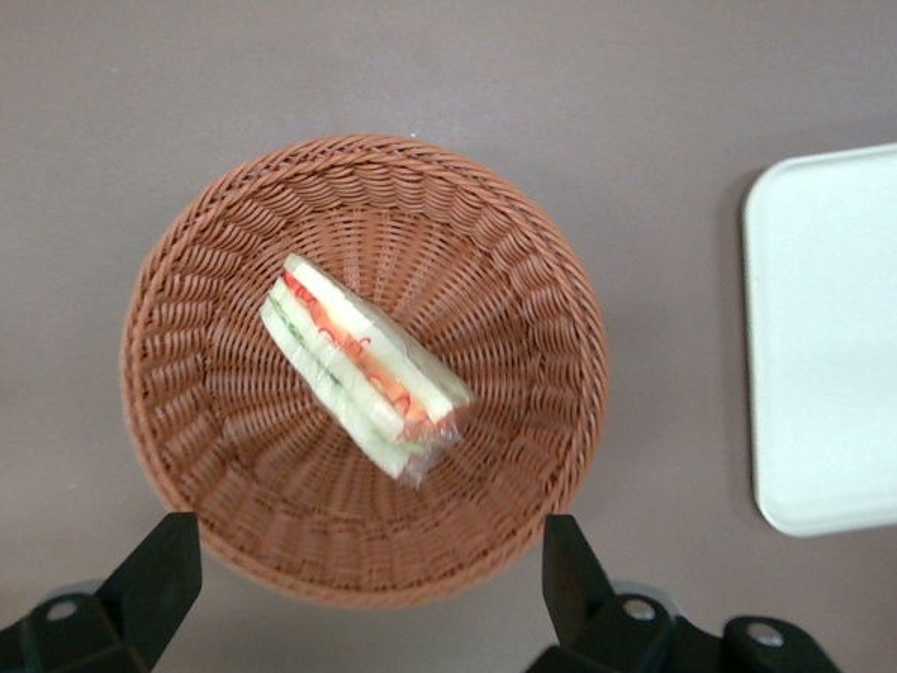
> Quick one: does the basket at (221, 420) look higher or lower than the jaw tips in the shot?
In the shot, the basket at (221, 420) appears higher than the jaw tips.
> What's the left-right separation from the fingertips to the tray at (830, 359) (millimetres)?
Approximately 303 mm right.
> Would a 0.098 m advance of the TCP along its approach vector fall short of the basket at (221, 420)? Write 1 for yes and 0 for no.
1
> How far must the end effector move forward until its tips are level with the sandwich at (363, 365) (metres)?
About 0.144 m along the axis.
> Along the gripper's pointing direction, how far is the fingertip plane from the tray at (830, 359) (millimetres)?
About 246 mm along the axis.
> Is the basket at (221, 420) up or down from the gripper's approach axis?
Move the gripper down.
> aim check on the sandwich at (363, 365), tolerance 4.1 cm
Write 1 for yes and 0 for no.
1
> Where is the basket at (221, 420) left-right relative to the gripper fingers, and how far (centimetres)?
It's 12.2 cm left.
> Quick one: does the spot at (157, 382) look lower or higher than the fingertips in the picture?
In the picture, the spot at (157, 382) appears higher than the fingertips.
